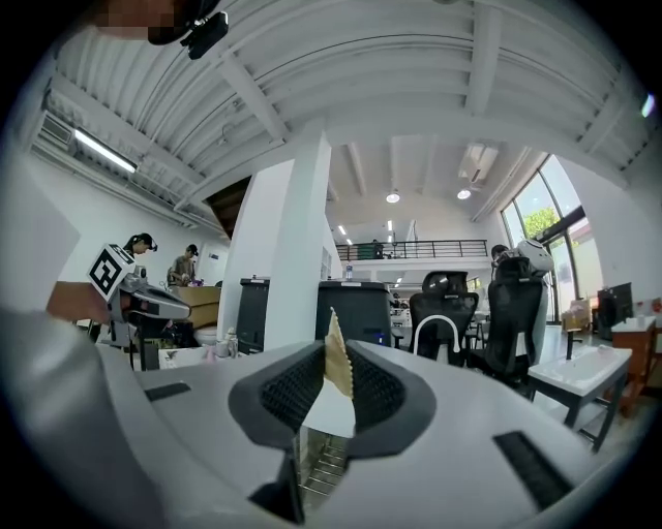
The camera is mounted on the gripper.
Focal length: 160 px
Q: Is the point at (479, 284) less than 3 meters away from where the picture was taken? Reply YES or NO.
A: NO
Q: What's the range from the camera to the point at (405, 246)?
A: I'd say 6.12 meters.
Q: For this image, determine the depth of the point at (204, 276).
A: 3.36 meters, roughly.
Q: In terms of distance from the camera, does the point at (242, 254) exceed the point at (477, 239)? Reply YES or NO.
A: NO
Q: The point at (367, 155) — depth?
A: 4.40 meters.
